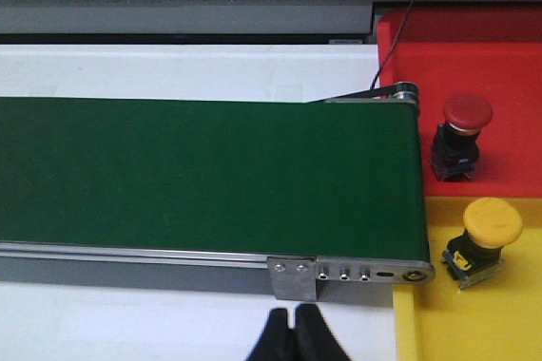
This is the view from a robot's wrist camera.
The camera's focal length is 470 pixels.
1. If you kept only the pixel columns with index below width / 2, would the part of the red plastic tray at (528, 57) still be visible?
no
2. Viewed upside down, would the yellow button at (493, 221) look lower in the photo than the red button at (467, 111)?
no
3. Relative to the red button at (467, 111), is the camera's pointing error a leftward one?
yes
